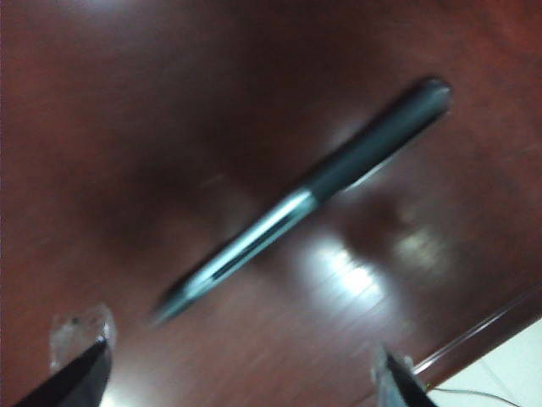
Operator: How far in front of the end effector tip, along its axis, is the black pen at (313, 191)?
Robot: Close to 67 mm.
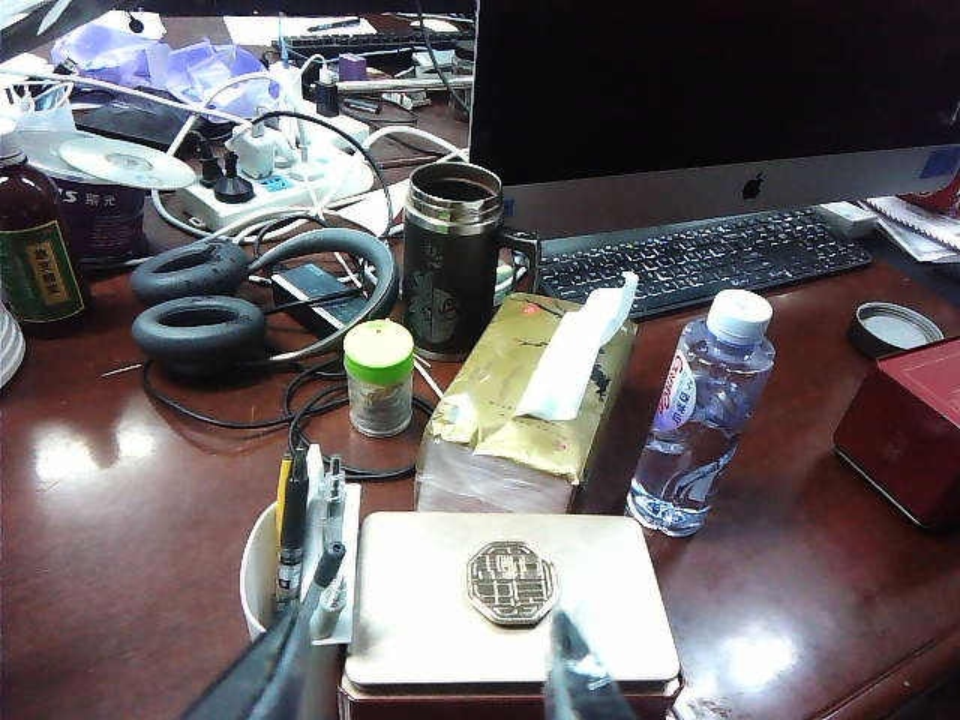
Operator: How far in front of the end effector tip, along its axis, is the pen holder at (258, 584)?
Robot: Close to 152 mm.
